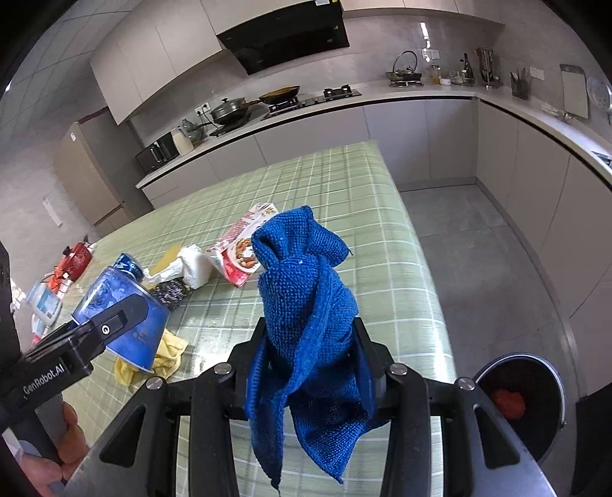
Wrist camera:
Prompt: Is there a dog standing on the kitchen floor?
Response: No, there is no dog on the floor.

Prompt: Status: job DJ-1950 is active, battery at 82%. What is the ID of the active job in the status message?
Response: The active job ID is DJ-1950.

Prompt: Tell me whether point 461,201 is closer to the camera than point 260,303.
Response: No

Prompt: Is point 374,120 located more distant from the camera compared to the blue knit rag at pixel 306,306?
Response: Yes

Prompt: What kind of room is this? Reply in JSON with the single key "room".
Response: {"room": "kitchen"}

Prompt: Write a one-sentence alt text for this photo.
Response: A gripper holds a twisted blue cloth above a table with a green checked tablecloth in a kitchen.

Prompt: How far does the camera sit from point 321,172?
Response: 429 mm

